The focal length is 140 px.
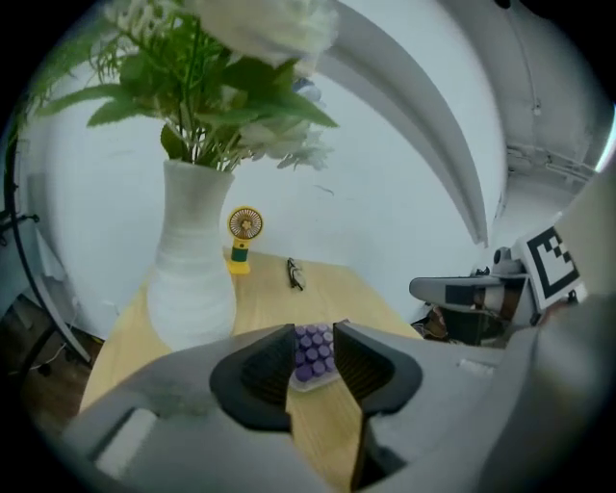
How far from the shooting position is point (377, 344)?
6.7 centimetres

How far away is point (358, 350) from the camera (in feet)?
0.24

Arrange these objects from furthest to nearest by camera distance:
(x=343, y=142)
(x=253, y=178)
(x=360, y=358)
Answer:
(x=343, y=142), (x=253, y=178), (x=360, y=358)

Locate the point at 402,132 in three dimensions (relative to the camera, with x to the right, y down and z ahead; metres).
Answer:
(0.367, -0.470, 0.431)

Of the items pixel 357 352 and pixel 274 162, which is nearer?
pixel 357 352

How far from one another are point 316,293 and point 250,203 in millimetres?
287

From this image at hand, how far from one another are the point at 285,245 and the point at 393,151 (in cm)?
53.6

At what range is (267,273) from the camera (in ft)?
1.11

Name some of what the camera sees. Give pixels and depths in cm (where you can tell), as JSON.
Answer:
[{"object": "calculator", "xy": [315, 351]}, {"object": "small yellow fan", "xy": [244, 236], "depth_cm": 29.1}]

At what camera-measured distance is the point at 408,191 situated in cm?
55.6

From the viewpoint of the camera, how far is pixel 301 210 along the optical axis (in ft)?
1.38

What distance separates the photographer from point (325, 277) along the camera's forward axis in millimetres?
430

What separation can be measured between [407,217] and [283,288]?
648 mm

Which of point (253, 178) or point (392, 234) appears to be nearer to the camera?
point (253, 178)

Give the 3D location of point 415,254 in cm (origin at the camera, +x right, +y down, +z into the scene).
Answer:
(62.1, 3.4, 76.1)

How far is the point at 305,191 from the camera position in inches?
15.88

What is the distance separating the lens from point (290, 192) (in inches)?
15.29

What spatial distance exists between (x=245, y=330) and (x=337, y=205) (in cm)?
41.9
